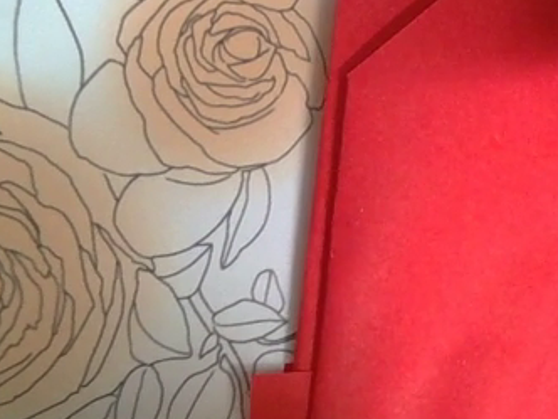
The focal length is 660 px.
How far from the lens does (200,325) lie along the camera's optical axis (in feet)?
0.283

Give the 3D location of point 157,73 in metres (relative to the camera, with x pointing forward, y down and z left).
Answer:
(0.086, -0.017, 0.015)

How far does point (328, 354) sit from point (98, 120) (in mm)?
42

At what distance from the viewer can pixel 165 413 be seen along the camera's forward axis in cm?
8.5

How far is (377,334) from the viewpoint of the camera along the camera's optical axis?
0.089 meters

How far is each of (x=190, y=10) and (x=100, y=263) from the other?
34mm

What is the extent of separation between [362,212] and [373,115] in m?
0.013

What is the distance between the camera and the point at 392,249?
3.53 inches

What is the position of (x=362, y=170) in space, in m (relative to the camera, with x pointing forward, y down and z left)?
(0.089, -0.005, -0.011)

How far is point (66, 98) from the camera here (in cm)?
8.3

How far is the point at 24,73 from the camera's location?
82 millimetres

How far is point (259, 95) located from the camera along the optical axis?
0.089 m

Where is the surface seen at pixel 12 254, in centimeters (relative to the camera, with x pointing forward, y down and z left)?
(8.1, 0.6, 3.1)

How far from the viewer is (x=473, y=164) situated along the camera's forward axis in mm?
93

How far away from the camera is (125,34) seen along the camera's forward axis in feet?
0.280

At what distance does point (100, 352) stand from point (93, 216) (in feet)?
0.056

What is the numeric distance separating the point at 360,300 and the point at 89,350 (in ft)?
0.116

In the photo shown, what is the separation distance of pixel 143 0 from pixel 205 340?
0.142 feet
